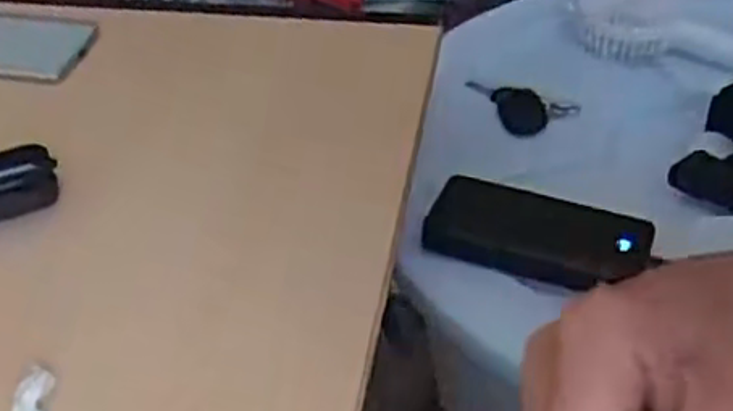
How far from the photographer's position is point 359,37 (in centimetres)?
76.0

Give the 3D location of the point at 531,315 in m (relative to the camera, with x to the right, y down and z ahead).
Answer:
(0.112, 0.074, 0.648)

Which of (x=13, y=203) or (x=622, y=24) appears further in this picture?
(x=622, y=24)

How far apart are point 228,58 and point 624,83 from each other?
0.372 meters

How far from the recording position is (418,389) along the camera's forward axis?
128.6 cm

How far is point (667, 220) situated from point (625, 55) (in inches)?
8.69

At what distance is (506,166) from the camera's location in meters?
0.786

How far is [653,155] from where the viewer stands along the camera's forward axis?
2.587ft

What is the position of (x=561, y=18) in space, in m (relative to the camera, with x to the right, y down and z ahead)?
(0.193, -0.186, 0.932)

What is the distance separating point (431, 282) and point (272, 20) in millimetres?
253

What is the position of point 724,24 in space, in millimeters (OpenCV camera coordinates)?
(341, -172, 897)

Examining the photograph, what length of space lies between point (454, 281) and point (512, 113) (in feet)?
0.748

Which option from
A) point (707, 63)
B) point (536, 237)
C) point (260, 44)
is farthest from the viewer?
point (707, 63)

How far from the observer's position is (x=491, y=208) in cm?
70.4

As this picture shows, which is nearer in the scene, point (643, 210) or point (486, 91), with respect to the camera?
point (643, 210)

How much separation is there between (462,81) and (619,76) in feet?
0.482

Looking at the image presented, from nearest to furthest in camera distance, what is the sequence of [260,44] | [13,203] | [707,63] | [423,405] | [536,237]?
[13,203], [536,237], [260,44], [707,63], [423,405]

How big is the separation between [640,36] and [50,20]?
532 millimetres

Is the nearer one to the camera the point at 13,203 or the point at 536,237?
the point at 13,203

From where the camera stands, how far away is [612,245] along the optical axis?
0.671 m

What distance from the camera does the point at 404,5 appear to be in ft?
4.258

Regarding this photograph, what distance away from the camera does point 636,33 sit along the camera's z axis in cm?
89.2

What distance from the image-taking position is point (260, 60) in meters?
0.766
